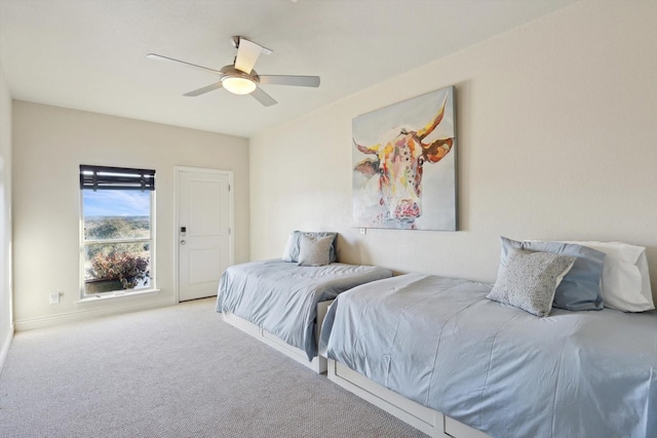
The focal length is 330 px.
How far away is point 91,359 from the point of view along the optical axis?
2953mm

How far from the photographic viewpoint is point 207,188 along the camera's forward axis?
5.19 m

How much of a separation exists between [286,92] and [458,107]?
1.83m

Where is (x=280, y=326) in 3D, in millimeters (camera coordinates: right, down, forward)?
(-413, 933, 2877)

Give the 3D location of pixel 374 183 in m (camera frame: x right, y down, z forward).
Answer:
(0.48, -0.37, 3.46)

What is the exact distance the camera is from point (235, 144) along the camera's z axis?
18.0 ft

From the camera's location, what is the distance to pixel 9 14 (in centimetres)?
220

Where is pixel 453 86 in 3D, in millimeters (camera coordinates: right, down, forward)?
(1058, -1123, 2818)

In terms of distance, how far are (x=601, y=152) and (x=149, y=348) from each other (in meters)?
3.99

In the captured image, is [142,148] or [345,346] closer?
[345,346]

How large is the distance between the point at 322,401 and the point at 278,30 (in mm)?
2653

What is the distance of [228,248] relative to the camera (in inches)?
212

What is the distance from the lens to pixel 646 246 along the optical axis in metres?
1.96

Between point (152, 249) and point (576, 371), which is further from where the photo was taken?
point (152, 249)

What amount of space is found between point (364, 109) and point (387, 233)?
4.48ft

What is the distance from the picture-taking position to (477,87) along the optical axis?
2.70 metres

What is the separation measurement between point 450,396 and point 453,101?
2.24 m

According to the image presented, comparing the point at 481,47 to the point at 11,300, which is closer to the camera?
the point at 481,47

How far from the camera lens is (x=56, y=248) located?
13.1ft

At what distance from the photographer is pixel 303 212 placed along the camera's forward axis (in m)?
4.47

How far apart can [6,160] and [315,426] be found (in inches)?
151

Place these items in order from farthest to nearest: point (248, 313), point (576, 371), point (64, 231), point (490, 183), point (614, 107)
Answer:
point (64, 231) > point (248, 313) > point (490, 183) > point (614, 107) > point (576, 371)

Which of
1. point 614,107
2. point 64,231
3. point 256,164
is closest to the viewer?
point 614,107
